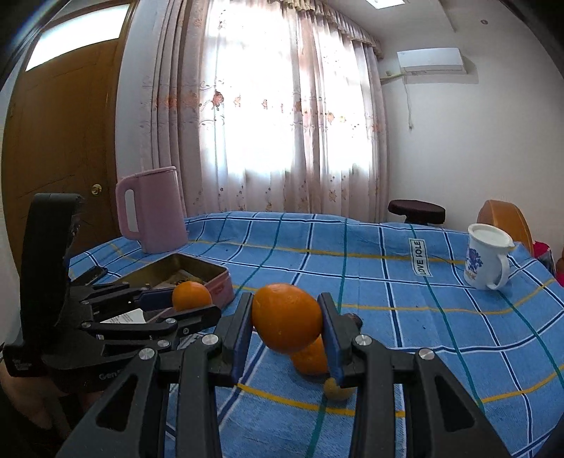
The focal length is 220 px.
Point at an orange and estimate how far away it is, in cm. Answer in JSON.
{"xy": [286, 315], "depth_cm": 9.4}
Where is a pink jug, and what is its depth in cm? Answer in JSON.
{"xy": [159, 214], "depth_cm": 47.3}
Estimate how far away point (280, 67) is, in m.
1.151
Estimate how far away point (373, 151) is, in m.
2.005
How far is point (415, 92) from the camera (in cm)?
168.9
